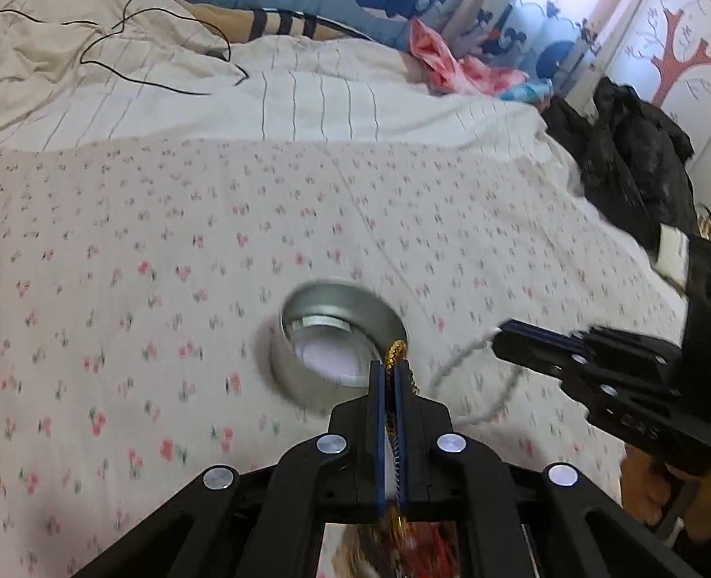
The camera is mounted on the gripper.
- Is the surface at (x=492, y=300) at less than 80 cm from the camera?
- Yes.
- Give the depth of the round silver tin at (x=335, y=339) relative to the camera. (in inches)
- 11.9 in.
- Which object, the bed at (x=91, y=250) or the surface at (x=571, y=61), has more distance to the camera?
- The surface at (x=571, y=61).
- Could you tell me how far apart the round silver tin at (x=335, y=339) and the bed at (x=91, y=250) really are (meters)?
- 0.237 m.
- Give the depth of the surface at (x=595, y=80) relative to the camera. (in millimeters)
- 1198 mm.
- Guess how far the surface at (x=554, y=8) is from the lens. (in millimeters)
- 855 mm.
